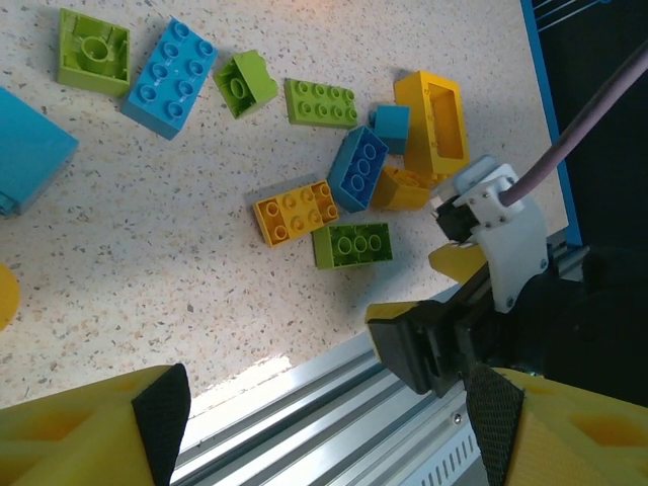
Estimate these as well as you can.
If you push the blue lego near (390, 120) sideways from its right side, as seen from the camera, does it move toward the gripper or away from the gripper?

Toward the gripper

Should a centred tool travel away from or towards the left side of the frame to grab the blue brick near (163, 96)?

Towards

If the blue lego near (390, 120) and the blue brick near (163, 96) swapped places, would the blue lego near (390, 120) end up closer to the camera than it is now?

Yes

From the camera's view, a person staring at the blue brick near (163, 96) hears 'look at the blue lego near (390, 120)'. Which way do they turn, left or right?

Right

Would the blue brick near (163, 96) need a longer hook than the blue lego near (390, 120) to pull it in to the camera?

No

